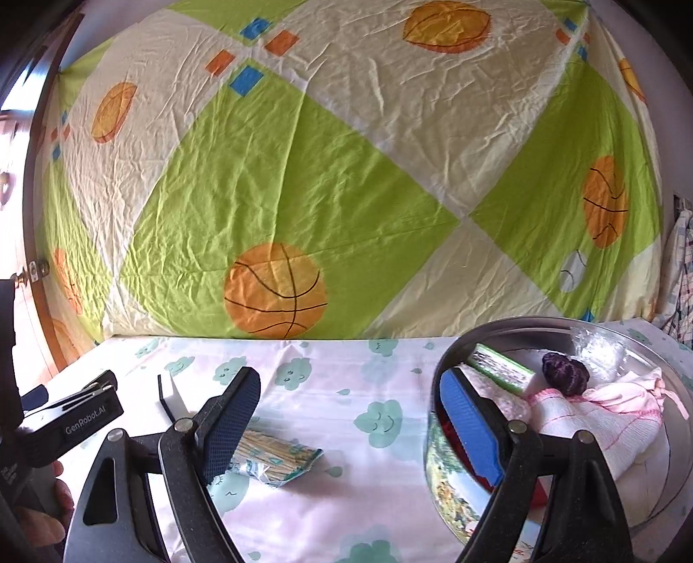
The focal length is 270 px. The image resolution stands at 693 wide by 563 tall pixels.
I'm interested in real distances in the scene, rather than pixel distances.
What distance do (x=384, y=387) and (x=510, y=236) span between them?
0.27 meters

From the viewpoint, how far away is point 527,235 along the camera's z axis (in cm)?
31.6

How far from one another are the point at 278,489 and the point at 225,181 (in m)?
0.33

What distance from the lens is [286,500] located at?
0.460ft

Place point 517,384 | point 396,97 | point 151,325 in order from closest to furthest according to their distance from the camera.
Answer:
1. point 517,384
2. point 396,97
3. point 151,325

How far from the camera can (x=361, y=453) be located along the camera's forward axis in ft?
0.61

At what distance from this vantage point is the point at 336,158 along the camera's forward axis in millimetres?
283

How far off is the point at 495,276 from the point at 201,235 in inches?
16.15

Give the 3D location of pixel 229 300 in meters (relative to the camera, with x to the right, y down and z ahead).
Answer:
(-0.164, 0.025, 0.349)

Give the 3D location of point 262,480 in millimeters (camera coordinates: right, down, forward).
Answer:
(-58, 133, 136)

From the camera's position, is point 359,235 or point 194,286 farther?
point 194,286

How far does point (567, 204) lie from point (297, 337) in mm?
465

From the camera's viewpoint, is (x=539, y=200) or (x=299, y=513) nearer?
(x=299, y=513)

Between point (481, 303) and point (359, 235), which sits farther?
point (481, 303)

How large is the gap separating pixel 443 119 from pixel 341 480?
378mm

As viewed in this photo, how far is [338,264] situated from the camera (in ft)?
1.07

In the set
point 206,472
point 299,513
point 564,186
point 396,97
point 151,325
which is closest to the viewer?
point 206,472

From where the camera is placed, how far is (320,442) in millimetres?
200

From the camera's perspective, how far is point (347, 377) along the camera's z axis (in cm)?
29.6

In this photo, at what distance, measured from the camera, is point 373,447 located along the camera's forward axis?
19.1 centimetres

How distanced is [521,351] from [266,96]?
43.9 cm

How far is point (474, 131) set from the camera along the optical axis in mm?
262

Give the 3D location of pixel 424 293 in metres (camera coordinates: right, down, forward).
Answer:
(0.106, 0.016, 0.351)
